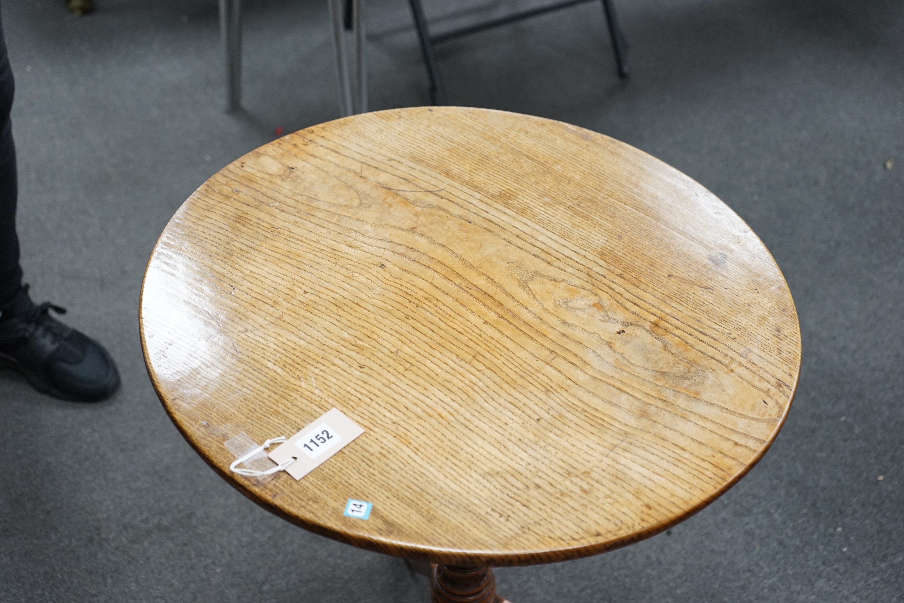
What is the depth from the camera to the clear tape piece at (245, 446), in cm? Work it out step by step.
Edges: (236, 434), (265, 470)
Physical span across the view ~ 4.4 cm
Span in pixels = sqrt((265 - 236)**2 + (470 - 434)**2) = 46 px
Focal length ~ 740 px
Depth = focal length * physical span / span in pixels = 740 * 4.4 / 46 = 70.8 cm
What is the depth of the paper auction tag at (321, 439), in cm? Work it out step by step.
Edges: (285, 470), (353, 421)
Physical span across the view ~ 8.0 cm
Span in pixels = sqrt((353 - 285)**2 + (470 - 421)**2) = 84 px
Depth = focal length * physical span / span in pixels = 740 * 8.0 / 84 = 70.5 cm
